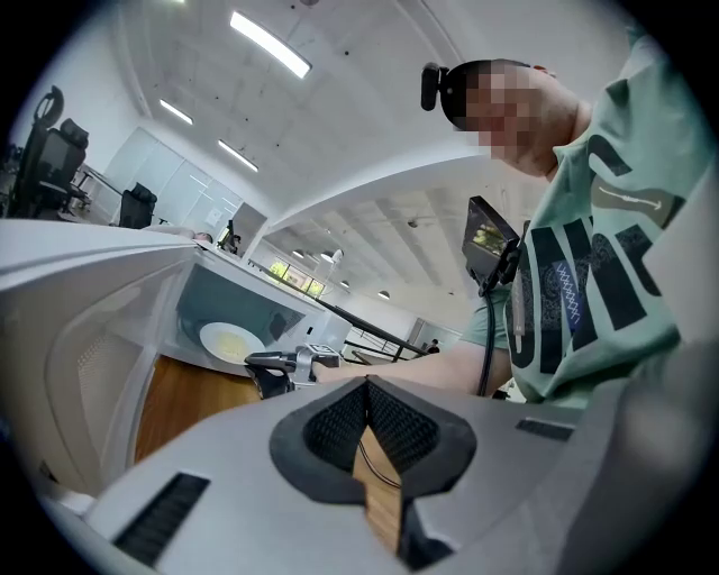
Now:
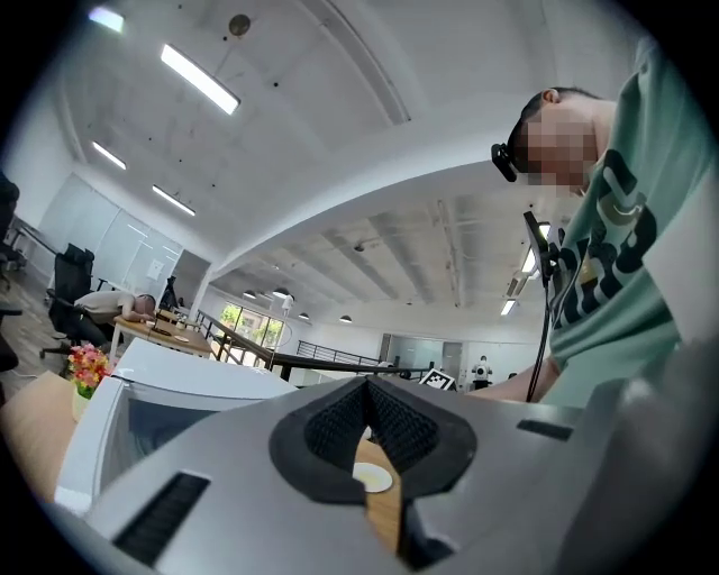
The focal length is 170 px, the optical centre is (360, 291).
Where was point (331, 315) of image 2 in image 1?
[371, 287]
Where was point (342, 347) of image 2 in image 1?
[374, 321]
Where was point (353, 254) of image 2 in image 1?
[405, 230]
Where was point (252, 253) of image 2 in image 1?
[308, 211]
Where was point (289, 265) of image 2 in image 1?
[340, 232]
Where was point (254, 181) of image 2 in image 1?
[317, 144]
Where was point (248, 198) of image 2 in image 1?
[310, 160]
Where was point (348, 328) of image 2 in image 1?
[385, 304]
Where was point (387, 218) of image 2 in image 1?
[445, 198]
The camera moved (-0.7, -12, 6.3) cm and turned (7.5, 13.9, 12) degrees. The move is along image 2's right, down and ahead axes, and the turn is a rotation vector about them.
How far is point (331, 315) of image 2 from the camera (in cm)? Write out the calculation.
Match in image 1: (371, 287)
Lens distortion: small
Corrected for the turn = (371, 287) rotated by (-7.5, -13.9, -12) degrees = (331, 312)
Shift in y = 312 - 315 = -3 px, too small to triangulate
Estimated depth ≈ 790.4 cm
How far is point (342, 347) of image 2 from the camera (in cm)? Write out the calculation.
Match in image 1: (374, 321)
Lens distortion: small
Corrected for the turn = (374, 321) rotated by (-7.5, -13.9, -12) degrees = (341, 345)
Shift in y = 345 - 347 = -2 px, too small to triangulate
Estimated depth ≈ 708.0 cm
